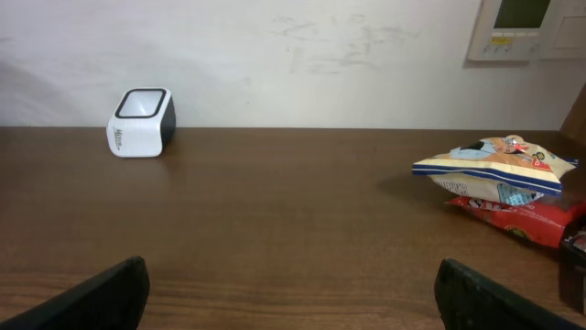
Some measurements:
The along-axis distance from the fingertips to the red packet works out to 7.6 in.
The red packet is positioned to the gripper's right.
